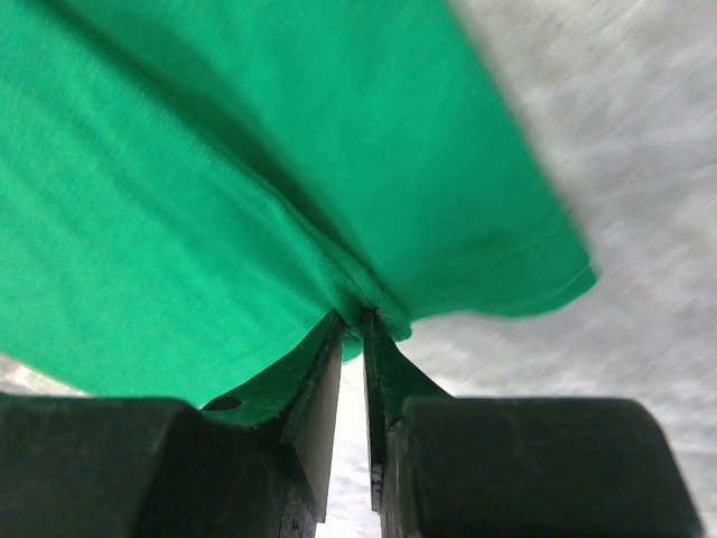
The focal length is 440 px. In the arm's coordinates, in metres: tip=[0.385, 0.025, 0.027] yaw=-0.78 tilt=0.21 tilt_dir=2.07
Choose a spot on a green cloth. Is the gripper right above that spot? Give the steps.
Green cloth: at (227, 170)
Going straight down, the gripper lands at: (356, 304)
Gap right in the picture ≈ -0.039 m
Gap up in the picture ≈ 0.045 m
Picture right, in the arm's axes = (cos(yaw), sin(yaw)) = (cos(-0.78), sin(-0.78)) = (0.711, -0.703)
Picture up, in the arm's axes = (-sin(yaw), cos(yaw)) = (0.703, 0.711)
Move = gap right × picture right + gap up × picture up = -0.039 × (0.711, -0.703) + 0.045 × (0.703, 0.711) = (0.004, 0.059) m
Goal = tip + move = (0.385, 0.025) + (0.004, 0.059) = (0.389, 0.084) m
Distance to move = √(0.004² + 0.059²) = 0.059 m
Lined up (within 0.02 m)? 0.059 ≥ 0.02, so no
